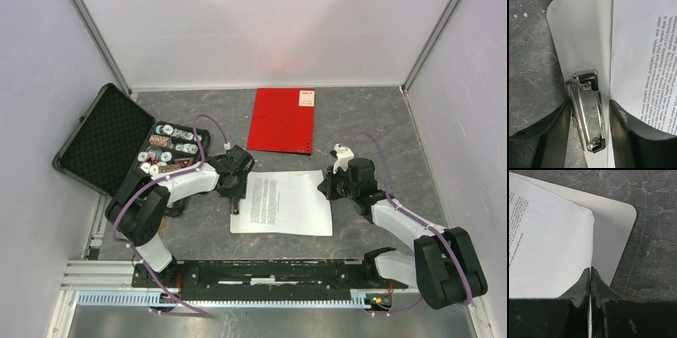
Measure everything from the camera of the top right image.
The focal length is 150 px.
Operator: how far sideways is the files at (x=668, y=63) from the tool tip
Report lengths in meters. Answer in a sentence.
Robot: The TCP must translate sideways to align with the files at (x=668, y=63), by 0.071 meters to the right.
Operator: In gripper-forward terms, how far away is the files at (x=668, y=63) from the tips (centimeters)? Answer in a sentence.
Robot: The along-axis distance from the fingertips to the files at (x=668, y=63) works out to 2.0 centimeters.
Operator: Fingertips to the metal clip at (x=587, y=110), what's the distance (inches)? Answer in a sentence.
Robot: Measured from the fingertips, the metal clip at (x=587, y=110) is 0.3 inches away.
